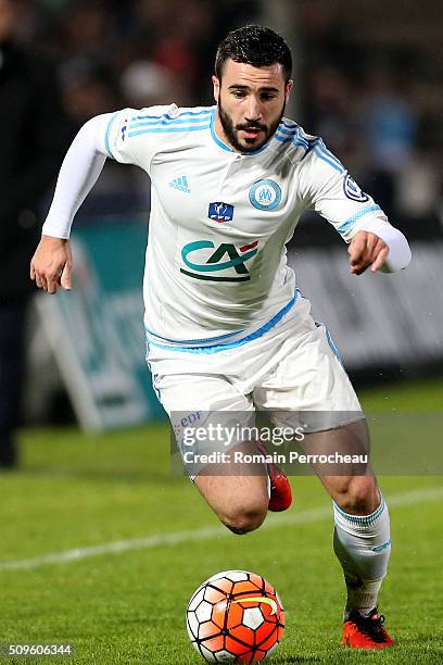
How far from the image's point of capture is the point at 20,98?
63.0 ft

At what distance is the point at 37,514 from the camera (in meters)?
16.9

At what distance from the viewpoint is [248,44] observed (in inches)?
408

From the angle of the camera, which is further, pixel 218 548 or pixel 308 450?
pixel 218 548

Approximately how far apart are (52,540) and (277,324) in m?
4.70

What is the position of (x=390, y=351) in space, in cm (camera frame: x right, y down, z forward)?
(149, 17, 2584)

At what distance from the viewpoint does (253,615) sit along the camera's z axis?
33.5ft

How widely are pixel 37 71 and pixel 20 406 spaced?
2754mm

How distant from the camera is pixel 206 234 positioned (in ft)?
35.4

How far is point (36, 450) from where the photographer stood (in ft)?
69.9

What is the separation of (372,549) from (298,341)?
2.76 feet

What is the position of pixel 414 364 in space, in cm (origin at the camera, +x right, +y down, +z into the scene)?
(174, 29, 2644)

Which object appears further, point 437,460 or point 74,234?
point 74,234

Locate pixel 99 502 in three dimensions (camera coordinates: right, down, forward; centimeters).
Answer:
(-73, 102, 1759)

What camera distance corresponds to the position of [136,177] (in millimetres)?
26703

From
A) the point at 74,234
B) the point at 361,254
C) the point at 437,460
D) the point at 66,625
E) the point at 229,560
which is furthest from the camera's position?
the point at 74,234

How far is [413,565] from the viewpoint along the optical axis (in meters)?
14.2

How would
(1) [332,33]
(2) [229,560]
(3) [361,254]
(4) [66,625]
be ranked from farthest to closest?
(1) [332,33]
(2) [229,560]
(4) [66,625]
(3) [361,254]

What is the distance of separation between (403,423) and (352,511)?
10713 mm

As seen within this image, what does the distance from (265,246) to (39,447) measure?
431 inches

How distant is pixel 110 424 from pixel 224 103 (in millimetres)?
12080

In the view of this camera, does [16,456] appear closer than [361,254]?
No

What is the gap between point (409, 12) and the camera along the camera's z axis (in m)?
39.0
